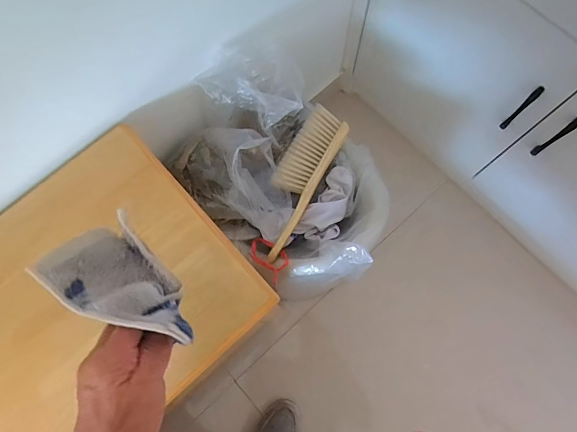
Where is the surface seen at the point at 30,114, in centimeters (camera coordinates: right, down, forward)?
(-57.6, -22.6, 86.5)

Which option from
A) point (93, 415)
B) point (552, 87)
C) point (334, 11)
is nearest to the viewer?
point (93, 415)

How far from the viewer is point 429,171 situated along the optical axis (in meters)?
1.153

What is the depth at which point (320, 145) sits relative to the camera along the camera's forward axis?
0.789 m

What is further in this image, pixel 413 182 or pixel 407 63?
pixel 413 182

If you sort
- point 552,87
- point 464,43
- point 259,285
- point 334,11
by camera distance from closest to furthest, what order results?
point 259,285 → point 552,87 → point 464,43 → point 334,11

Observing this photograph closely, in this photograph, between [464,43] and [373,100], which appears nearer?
[464,43]

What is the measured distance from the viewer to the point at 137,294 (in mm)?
323

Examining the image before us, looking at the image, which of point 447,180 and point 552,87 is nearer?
point 552,87

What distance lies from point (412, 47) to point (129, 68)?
0.686 m

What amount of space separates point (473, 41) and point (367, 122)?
470 millimetres

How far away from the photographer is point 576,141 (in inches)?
27.97

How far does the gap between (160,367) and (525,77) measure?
74.4cm

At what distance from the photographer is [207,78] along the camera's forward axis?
2.306 ft

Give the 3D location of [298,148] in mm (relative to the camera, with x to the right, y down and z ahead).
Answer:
(21, -136, 781)

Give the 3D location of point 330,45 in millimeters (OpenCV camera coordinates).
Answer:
(111, -447, 1013)

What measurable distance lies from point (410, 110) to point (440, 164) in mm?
179

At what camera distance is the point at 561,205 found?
0.858 m

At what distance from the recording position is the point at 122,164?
24.19 inches

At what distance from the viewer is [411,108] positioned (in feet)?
3.442

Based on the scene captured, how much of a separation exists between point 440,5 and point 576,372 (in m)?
1.118

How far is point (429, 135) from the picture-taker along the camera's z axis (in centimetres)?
106.0

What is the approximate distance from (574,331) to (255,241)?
37.74 inches
